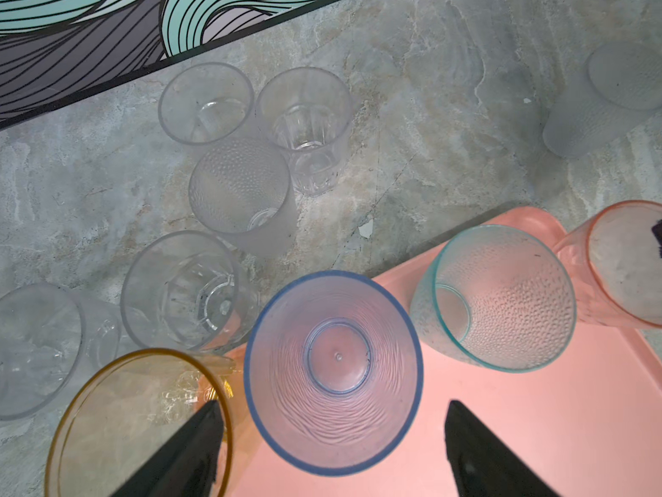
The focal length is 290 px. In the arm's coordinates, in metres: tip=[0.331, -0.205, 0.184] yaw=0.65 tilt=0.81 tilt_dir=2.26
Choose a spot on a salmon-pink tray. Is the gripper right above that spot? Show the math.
Salmon-pink tray: pixel (599, 420)
Where the gripper would land: (338, 392)
Gap right in the picture ≈ 0.217 m
Gap up in the picture ≈ -0.035 m
Picture right, in the arm's axes = (cos(yaw), sin(yaw)) = (cos(0.65), sin(0.65)) = (0.796, 0.605)
Picture up, in the arm's axes = (-sin(yaw), cos(yaw)) = (-0.605, 0.796)
Move = gap right × picture right + gap up × picture up = 0.217 × (0.796, 0.605) + (-0.035) × (-0.605, 0.796) = (0.194, 0.103) m
Goal = tip + move = (0.331, -0.205) + (0.194, 0.103) = (0.525, -0.102) m
Distance to move = √(0.194² + 0.103²) = 0.220 m
Lined up (within 0.02 m)? 0.220 ≥ 0.02, so no
